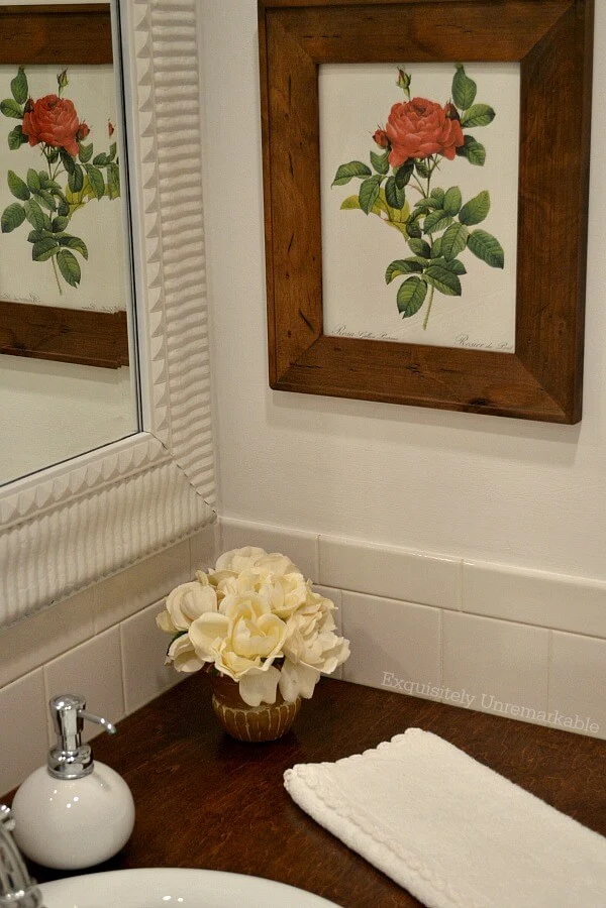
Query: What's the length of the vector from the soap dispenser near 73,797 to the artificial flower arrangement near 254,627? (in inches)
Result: 10.3 inches.
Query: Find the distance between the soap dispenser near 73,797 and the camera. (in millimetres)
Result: 1531 millimetres.
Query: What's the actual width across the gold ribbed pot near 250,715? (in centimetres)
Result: 8.1 centimetres.
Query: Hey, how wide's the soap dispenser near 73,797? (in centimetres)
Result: 10.1 centimetres.
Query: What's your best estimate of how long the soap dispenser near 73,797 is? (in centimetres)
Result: 15.0 centimetres.
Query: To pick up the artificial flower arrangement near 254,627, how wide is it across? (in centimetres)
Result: 18.3 centimetres.
